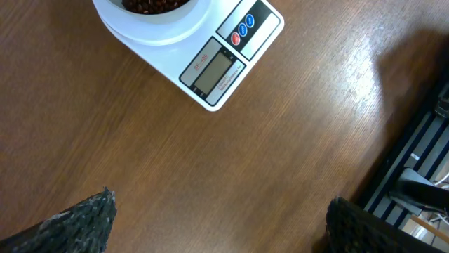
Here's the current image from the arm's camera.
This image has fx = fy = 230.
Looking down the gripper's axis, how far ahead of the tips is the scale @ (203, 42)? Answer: 22.3 centimetres
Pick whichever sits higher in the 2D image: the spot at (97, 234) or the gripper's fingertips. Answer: the gripper's fingertips
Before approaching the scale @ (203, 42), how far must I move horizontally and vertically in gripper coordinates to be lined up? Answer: left 2.5 centimetres and up 4.2 centimetres
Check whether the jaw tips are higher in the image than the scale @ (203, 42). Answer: no
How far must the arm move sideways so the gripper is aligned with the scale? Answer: left 2.5 centimetres
